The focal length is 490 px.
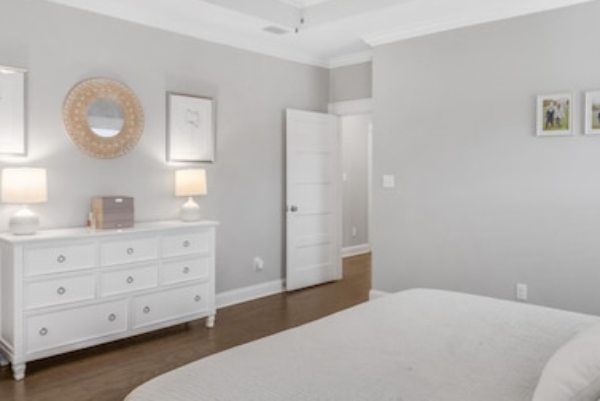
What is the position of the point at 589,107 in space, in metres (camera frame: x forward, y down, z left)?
(3.29, -0.65, -2.03)

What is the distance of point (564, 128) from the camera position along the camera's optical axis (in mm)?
3429

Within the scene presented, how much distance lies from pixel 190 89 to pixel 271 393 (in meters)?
3.42

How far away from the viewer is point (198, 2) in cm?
371

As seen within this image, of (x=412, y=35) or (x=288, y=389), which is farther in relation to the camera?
(x=412, y=35)

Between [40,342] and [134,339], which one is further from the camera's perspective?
[134,339]

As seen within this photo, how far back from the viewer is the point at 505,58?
12.1 feet

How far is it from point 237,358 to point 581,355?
1077mm

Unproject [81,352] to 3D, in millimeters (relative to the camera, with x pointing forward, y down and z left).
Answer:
(3617, 1069, 1533)

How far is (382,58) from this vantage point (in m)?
4.50

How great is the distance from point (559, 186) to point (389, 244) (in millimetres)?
1567

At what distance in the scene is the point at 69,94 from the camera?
366cm

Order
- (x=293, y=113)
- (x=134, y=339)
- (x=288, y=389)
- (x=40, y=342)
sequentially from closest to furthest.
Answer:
(x=288, y=389), (x=40, y=342), (x=134, y=339), (x=293, y=113)

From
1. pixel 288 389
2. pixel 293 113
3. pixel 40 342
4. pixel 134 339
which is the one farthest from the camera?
pixel 293 113

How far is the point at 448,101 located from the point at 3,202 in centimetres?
339

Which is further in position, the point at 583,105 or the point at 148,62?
the point at 148,62

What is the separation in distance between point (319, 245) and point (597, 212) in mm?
2905

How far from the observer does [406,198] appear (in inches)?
172

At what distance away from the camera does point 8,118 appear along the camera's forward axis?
338 centimetres

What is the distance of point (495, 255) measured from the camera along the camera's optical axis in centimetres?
380

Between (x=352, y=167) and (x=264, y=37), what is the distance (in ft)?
10.3

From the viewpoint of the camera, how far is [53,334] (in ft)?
10.8

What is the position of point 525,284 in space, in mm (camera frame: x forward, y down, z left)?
(3652, 630, -1720)
